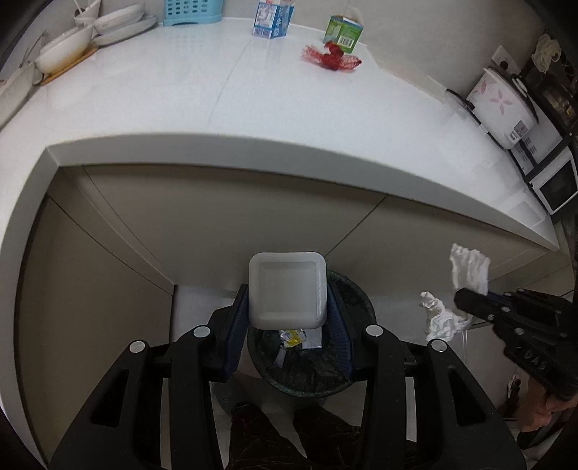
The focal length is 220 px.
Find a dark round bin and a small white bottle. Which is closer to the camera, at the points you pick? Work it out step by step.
Dark round bin: at (313, 365), depth ≈ 53.7 cm
Small white bottle: at (288, 291), depth ≈ 10.8 cm
Depths: 10.8 < 53.7
Answer: small white bottle
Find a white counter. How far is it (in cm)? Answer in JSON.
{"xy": [252, 104], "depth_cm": 17.6}
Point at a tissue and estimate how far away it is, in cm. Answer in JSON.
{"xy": [470, 269], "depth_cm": 13.4}
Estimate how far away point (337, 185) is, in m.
0.238
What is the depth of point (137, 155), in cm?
16.1
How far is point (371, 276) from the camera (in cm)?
57.9
